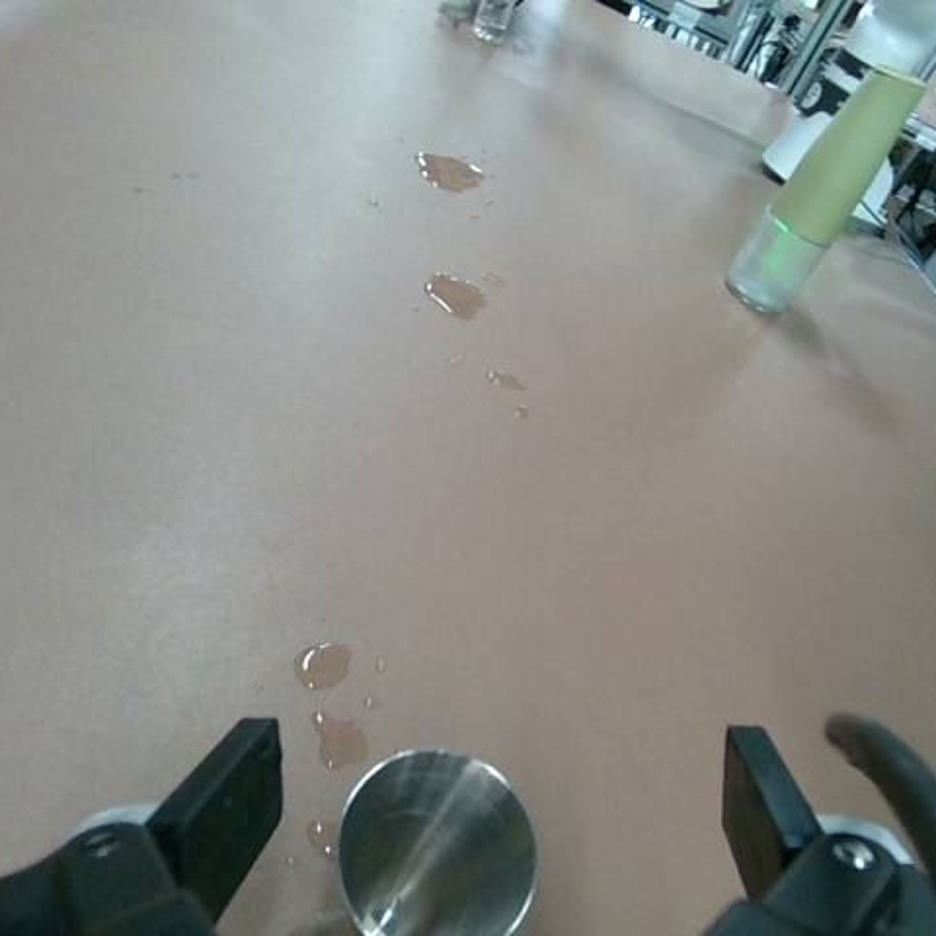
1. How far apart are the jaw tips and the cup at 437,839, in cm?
The fingertips are 4.3 centimetres from the cup at 437,839.
